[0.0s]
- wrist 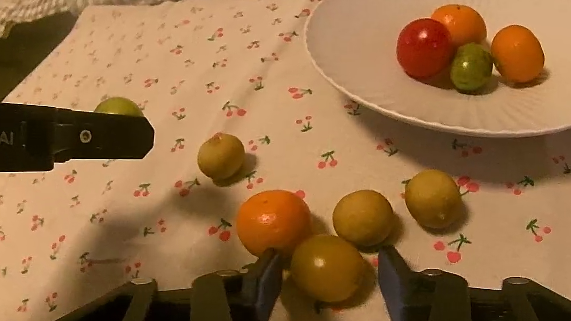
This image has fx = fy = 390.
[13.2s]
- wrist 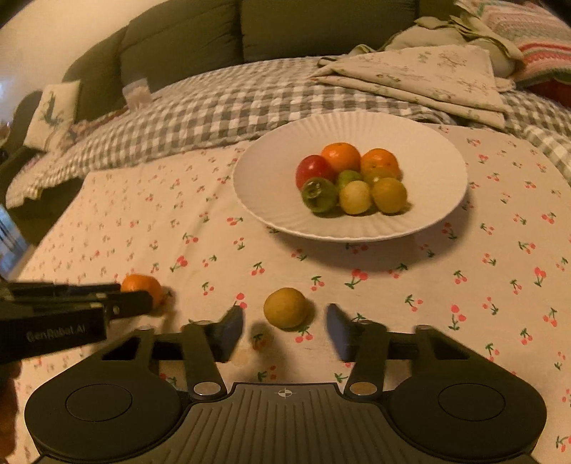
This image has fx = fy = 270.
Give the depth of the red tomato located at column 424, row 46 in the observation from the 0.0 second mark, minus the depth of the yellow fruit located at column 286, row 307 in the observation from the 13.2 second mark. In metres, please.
0.066

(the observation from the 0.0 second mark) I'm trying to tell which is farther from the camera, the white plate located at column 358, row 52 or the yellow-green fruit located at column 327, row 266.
white plate

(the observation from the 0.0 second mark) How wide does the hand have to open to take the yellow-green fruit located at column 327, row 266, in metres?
0.029

